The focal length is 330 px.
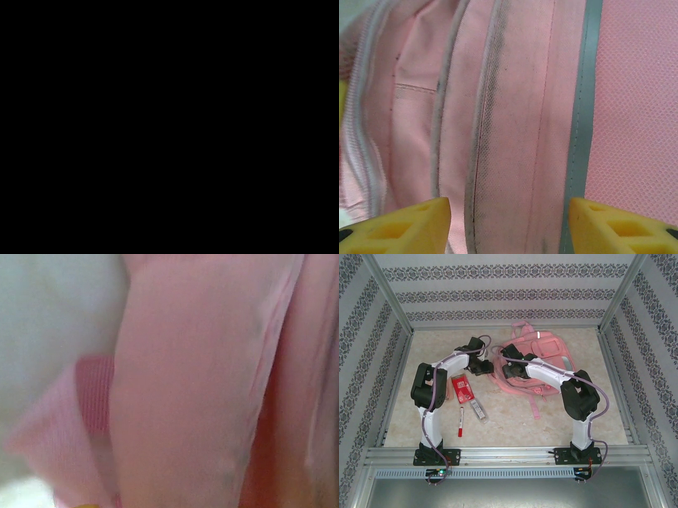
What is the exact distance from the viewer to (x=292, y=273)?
7.8cm

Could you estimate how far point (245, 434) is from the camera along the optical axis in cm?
7.4

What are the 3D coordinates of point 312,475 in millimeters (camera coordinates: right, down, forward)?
(36, 24, 82)

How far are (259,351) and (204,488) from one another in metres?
0.034

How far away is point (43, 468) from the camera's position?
4.04 inches

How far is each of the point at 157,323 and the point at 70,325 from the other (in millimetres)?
31

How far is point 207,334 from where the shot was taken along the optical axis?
0.264 ft

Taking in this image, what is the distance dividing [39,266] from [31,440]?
0.053 m

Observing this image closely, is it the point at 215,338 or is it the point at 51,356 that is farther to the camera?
the point at 51,356

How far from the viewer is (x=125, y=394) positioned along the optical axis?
94 mm

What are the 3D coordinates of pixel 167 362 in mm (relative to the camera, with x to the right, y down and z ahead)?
(-1, -5, 85)

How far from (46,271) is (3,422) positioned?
1.88 inches

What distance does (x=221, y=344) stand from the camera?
0.078m

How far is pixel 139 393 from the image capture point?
90 mm

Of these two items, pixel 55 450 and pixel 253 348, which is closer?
pixel 253 348

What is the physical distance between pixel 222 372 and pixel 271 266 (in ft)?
0.089

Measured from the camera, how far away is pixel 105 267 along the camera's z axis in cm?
10.4

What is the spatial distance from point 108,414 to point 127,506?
0.029m

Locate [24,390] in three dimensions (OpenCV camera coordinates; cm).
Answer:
(-4.5, 0.3, 9.9)

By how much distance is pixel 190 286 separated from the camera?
8.5 centimetres
